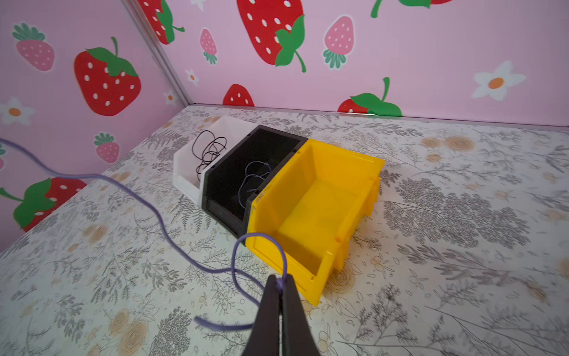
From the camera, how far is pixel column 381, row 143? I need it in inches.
about 15.4 inches
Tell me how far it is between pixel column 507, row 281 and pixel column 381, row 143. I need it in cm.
about 24.7 centimetres
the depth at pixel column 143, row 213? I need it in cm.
about 43.7 centimetres
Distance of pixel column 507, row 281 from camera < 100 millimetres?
no
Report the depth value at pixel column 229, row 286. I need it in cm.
about 28.4 centimetres
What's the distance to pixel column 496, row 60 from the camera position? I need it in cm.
about 32.7 centimetres
